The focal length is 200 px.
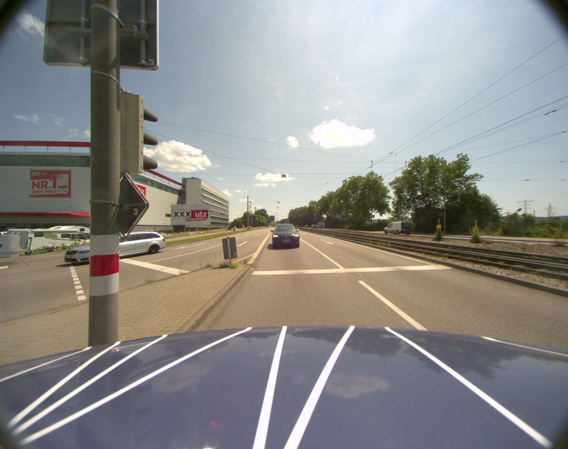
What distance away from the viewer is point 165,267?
8.58 m

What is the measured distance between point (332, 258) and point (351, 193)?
58836mm

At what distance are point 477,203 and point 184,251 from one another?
132 ft

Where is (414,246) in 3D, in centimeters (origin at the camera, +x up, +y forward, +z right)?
(-135, 1356, 878)

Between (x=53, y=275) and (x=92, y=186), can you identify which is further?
(x=92, y=186)

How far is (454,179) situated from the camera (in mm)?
34276

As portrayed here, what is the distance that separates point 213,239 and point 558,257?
25.8 meters

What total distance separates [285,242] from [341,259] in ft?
14.8

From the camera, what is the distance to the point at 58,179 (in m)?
59.8

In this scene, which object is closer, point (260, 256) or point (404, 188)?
point (260, 256)

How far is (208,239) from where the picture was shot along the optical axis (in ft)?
77.6

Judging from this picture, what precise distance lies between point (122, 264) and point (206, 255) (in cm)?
384

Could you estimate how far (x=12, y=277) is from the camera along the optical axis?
26.0 ft

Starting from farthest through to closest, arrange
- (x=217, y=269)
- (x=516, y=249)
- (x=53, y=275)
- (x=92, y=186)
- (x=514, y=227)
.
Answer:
(x=92, y=186), (x=514, y=227), (x=516, y=249), (x=53, y=275), (x=217, y=269)

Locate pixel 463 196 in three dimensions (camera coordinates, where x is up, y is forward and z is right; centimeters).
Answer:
(449, 2976, 2665)

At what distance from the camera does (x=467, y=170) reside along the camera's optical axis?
32929 millimetres

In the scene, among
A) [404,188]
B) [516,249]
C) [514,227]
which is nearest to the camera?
[516,249]

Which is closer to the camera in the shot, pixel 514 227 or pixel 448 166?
pixel 514 227

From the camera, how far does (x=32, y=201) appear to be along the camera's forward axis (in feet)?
196

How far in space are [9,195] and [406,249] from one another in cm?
10197

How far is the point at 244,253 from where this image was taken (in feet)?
39.1

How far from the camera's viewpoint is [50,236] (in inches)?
901

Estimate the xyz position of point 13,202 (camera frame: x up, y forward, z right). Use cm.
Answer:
(719, 5952, -8112)
